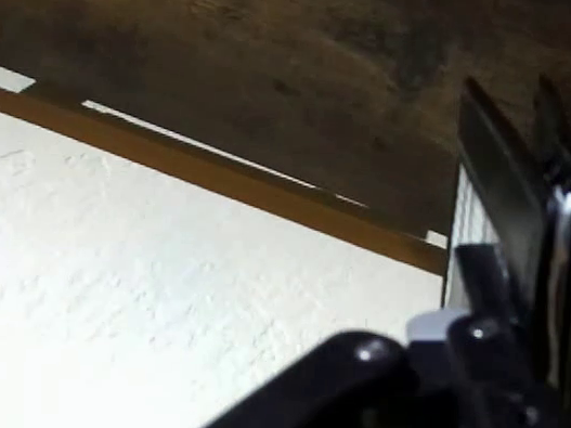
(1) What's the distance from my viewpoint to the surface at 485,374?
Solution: 10.7 cm
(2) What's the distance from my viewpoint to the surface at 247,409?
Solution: 10.7 cm
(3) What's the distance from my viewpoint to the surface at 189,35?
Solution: 50.1 cm
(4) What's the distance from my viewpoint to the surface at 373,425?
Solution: 11.7 cm
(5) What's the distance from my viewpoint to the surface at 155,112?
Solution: 53.2 cm
